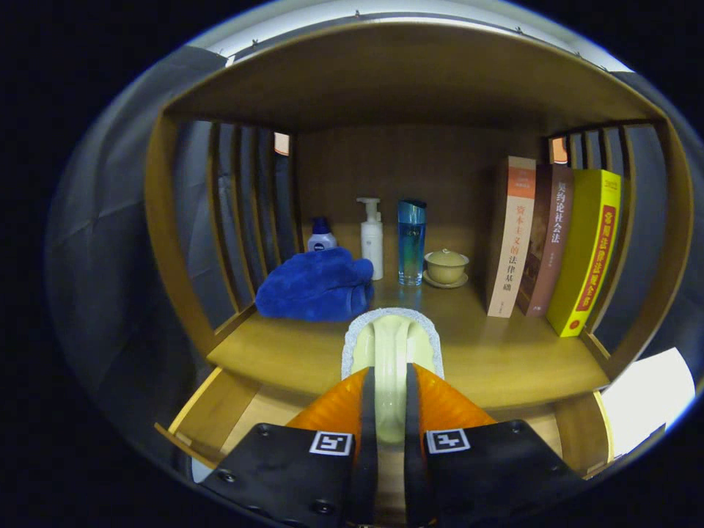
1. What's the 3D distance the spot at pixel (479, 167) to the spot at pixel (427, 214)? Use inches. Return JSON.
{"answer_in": 6.3}
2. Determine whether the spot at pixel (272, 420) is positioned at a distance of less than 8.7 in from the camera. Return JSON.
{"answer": false}
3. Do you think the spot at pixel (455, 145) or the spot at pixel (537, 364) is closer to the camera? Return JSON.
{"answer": "spot at pixel (537, 364)"}
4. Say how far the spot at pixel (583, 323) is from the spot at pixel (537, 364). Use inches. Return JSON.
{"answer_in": 4.6}
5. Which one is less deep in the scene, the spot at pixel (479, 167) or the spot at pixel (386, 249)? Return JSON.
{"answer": "spot at pixel (479, 167)"}
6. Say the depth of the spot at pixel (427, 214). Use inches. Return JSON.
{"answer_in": 18.5}
